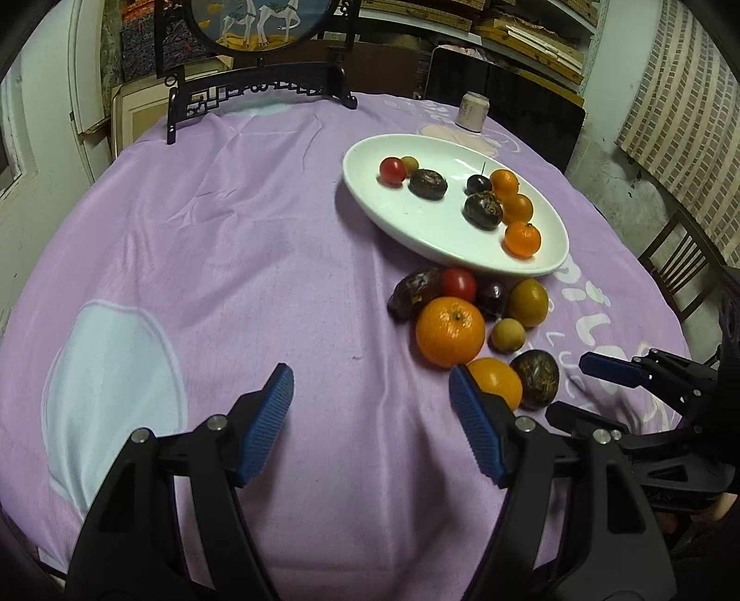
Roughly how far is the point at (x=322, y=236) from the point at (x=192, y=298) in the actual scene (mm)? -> 115 mm
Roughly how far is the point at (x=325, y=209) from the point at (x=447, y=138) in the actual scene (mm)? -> 341 mm
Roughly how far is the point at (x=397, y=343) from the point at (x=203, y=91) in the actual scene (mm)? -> 552 mm
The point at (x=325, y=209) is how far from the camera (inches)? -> 10.0 in
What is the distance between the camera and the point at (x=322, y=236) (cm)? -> 23.0 cm
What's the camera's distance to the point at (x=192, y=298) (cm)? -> 16.8 cm
